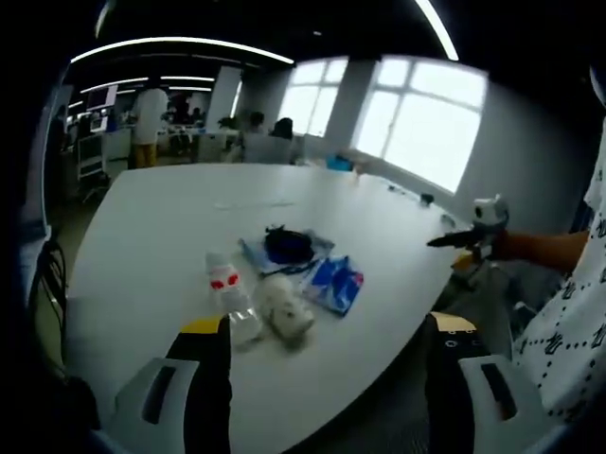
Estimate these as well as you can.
(1) Camera distance of the spot at (435, 84) in feet? Digits only.
Solution: 6.0
(2) From this vantage point, how far off is the spot at (417, 196) in feet? Digits only.
Solution: 5.7
(3) Which is more close to camera, the spot at (413, 93) or the spot at (246, 79)?
Solution: spot at (413, 93)
(4) What's the distance from my viewpoint to the spot at (163, 141) in feet? Digits only.
Solution: 10.1
(5) What depth would a depth sensor at the camera report for the spot at (352, 146) in feet? Digits only.
Solution: 9.6
(6) What depth would a depth sensor at the camera report for the spot at (383, 134) in feet? Digits only.
Solution: 8.5
(7) How far is the spot at (163, 141) to the spot at (417, 196) in feet? Digits only.
Solution: 16.3
(8) Let me check the distance from the spot at (352, 146) to the spot at (413, 93). (in feet) Digits only.
Solution: 4.3
